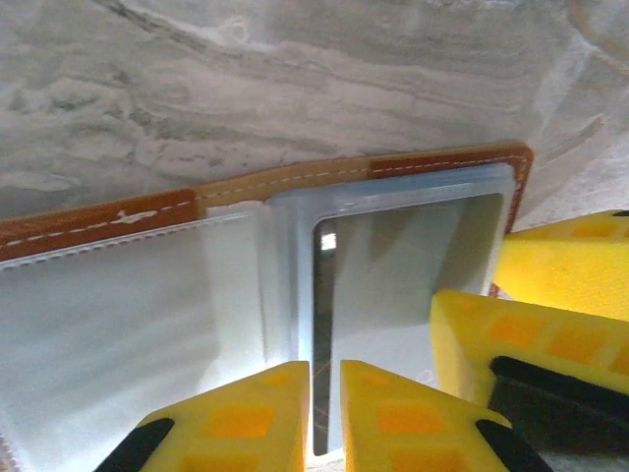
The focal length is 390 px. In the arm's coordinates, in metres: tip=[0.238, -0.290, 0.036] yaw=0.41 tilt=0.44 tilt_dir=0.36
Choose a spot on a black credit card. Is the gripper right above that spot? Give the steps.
Black credit card: pixel (322, 324)
Where the gripper would land: (306, 351)
Error right in the picture ≈ 0.005 m
Error up in the picture ≈ 0.007 m
Picture right, in the arm's axes = (cos(yaw), sin(yaw)) = (cos(0.41), sin(0.41)) = (0.917, 0.399)
Picture up, in the arm's axes = (-sin(yaw), cos(yaw)) = (-0.399, 0.917)
Move = error right · picture right + error up · picture up = 0.005 · (0.917, 0.399) + 0.007 · (-0.399, 0.917) = (0.002, 0.008) m
New position = tip + move = (0.238, -0.290) + (0.002, 0.008) = (0.240, -0.282) m
Length of the move = √(0.002² + 0.008²) = 0.008 m
Lined up (within 0.02 m)? 0.008 < 0.02, so yes
